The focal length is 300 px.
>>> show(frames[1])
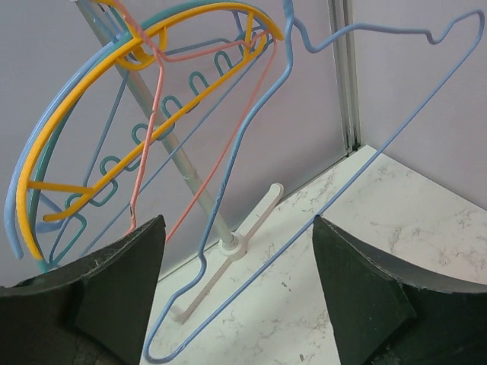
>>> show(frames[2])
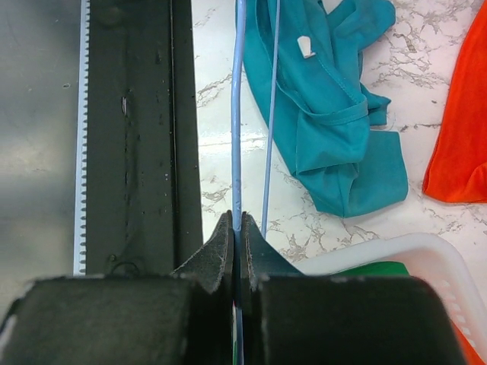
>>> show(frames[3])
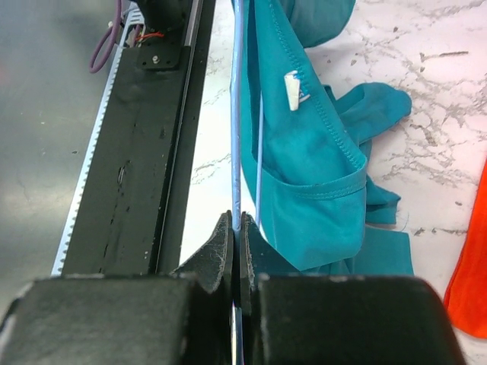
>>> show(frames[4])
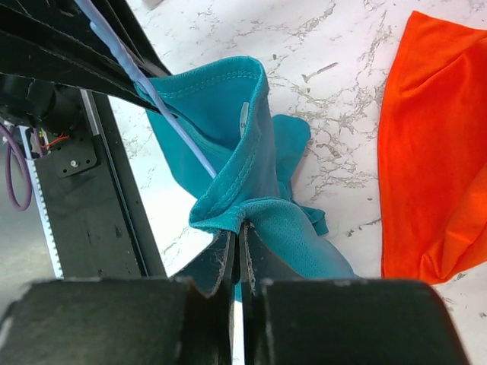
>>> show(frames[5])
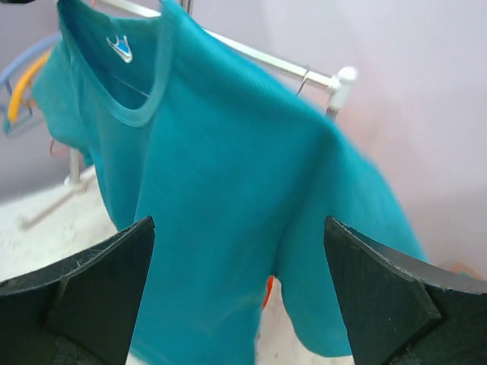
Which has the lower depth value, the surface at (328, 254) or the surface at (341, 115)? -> surface at (328, 254)
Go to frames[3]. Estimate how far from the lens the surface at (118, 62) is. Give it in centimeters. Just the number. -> 48.8
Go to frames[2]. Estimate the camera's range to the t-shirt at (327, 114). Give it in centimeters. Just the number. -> 30.5
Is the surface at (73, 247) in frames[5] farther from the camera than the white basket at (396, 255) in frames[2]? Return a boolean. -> True
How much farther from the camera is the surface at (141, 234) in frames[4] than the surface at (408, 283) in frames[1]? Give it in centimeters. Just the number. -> 38.5
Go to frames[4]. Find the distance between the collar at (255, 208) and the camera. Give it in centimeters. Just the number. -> 14.2
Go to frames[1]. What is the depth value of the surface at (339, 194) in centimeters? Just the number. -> 66.0
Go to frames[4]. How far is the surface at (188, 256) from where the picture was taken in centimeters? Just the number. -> 43.8
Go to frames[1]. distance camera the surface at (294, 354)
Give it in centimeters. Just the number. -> 48.1
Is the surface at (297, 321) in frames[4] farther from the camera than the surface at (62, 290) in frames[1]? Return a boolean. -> False
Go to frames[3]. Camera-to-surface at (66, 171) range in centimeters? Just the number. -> 42.2
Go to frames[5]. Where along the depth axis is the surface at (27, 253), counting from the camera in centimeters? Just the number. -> 70.7
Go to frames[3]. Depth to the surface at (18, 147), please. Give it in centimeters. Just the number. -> 45.1
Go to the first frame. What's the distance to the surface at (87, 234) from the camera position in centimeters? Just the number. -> 58.2
